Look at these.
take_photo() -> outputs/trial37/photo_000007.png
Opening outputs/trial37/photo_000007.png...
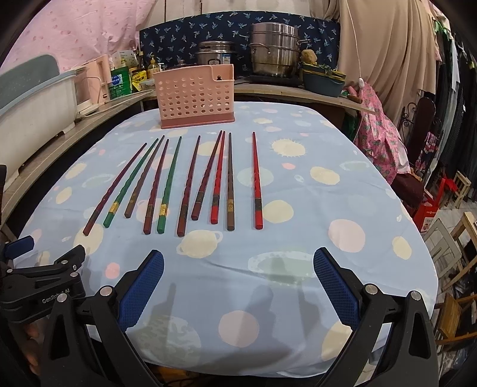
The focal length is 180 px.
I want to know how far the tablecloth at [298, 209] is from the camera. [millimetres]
about 204 mm
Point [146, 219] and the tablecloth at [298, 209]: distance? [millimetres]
about 172 mm
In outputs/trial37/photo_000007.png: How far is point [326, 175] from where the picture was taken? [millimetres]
about 252 mm
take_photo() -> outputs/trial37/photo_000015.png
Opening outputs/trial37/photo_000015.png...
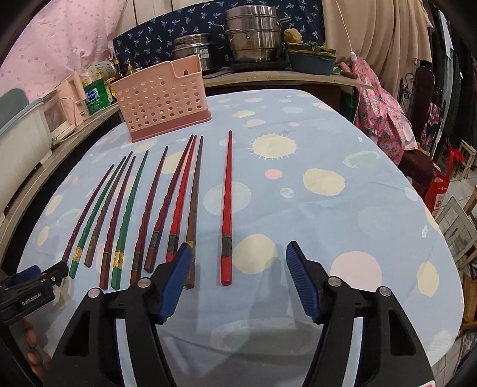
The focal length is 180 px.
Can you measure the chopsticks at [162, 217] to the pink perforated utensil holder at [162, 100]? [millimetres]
about 255 mm
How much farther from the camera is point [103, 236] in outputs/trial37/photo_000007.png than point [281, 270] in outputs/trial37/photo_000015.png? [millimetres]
46 mm
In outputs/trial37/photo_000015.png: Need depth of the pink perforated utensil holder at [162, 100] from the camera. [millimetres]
about 298 mm
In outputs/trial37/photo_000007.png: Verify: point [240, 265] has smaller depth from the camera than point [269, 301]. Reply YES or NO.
NO
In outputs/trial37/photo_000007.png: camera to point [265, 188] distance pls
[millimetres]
about 232 mm
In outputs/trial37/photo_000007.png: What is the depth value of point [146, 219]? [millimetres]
about 186 mm
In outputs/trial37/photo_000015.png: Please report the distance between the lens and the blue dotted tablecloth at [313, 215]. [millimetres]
about 156 mm
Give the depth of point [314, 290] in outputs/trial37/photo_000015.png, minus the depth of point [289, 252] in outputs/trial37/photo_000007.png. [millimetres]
-93 mm
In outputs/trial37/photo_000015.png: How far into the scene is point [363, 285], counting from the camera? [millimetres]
about 104 mm
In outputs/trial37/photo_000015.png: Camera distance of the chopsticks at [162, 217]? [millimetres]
about 174 mm
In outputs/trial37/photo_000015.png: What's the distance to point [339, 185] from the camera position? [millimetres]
about 177 mm
